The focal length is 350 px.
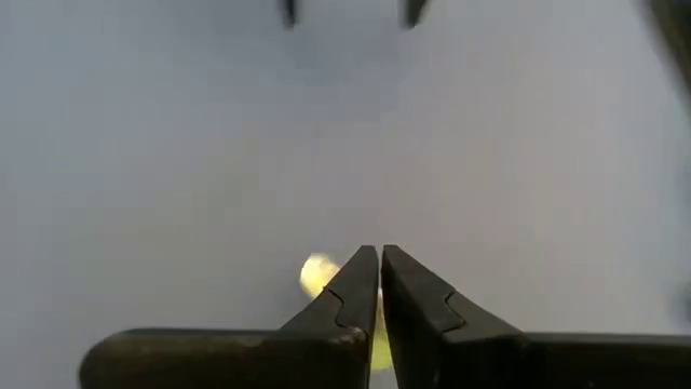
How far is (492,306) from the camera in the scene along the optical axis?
0.143 m

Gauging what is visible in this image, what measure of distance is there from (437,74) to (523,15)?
78 millimetres

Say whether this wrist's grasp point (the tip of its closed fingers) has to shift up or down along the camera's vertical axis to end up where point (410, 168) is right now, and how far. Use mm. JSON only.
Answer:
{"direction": "up", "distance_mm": 32}

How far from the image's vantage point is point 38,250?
10.8 cm

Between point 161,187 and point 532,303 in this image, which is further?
point 532,303

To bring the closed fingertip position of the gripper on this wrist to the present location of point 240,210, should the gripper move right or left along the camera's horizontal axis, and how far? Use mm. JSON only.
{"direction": "left", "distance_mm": 50}

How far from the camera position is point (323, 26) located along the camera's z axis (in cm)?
16.0

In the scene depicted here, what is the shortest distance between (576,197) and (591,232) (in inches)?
0.72

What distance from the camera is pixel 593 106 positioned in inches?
7.60

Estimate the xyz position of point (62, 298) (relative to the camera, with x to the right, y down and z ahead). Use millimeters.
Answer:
(-88, 31, 106)

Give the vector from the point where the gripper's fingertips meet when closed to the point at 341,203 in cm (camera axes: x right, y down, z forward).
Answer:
(-1.3, -1.7, 2.9)

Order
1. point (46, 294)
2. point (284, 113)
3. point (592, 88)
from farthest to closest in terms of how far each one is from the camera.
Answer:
point (592, 88) > point (284, 113) > point (46, 294)

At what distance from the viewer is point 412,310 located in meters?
0.072

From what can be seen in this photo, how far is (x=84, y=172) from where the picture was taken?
11.8 cm

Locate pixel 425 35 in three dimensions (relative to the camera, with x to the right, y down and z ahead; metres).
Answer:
(0.039, -0.082, 0.175)

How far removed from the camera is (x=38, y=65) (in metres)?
0.124

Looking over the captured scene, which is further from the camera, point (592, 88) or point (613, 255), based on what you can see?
point (592, 88)

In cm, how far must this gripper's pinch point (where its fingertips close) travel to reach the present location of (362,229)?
2.9

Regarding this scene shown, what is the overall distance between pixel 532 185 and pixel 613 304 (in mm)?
65

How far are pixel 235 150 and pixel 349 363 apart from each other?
110mm

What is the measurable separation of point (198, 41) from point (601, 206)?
0.203 meters

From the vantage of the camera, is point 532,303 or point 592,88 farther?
point 592,88

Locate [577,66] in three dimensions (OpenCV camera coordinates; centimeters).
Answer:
(13.1, -7.6, 19.9)

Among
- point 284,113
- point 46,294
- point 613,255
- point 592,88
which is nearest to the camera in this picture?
point 46,294

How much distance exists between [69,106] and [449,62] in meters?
0.162

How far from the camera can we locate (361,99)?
154 mm

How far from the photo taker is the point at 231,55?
0.474ft
